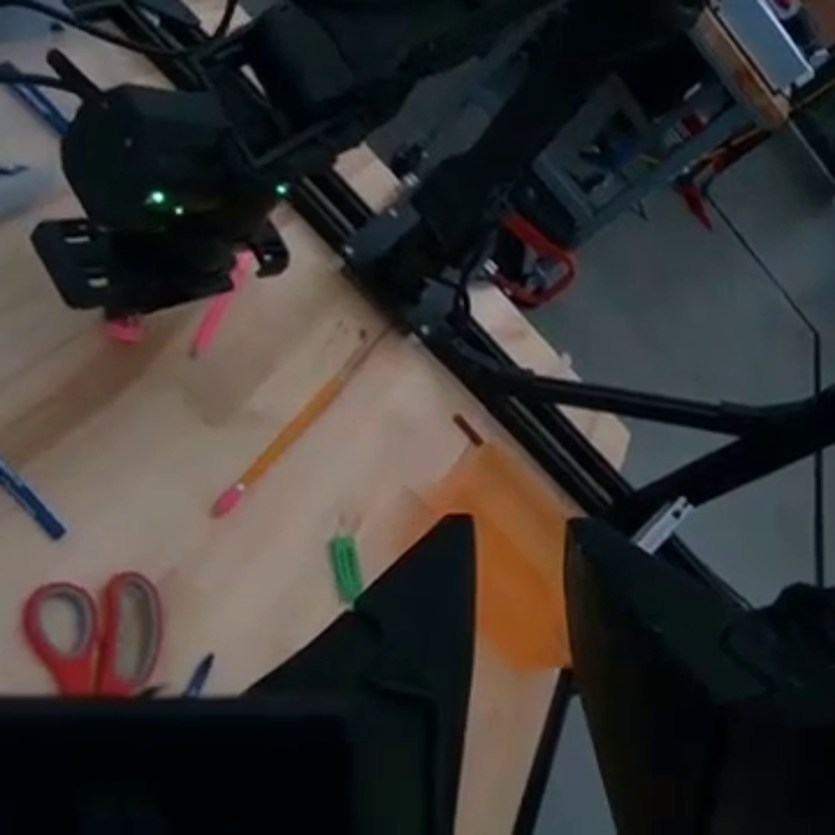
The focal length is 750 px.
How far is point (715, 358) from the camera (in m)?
3.718
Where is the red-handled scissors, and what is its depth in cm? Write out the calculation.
Pixel: (98, 662)
Edges: (26, 634), (161, 634)
Span in pixels = 161 - 26 = 135 px
Physical span ≈ 7.6 cm
Distance = focal length · physical span / span in pixels = 750 · 7.6 / 135 = 42.2 cm
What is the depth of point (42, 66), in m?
0.619
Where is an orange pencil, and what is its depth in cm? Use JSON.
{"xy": [325, 395], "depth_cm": 67.2}
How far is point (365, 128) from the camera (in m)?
0.422
